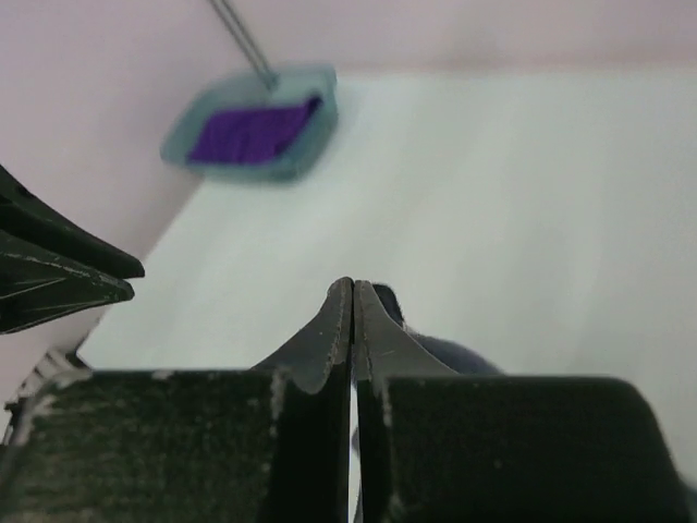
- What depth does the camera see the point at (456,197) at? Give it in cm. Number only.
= 60.2
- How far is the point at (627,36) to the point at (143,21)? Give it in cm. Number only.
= 79.3
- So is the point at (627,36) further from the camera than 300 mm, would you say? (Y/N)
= Y
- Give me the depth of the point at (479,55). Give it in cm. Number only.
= 63.7
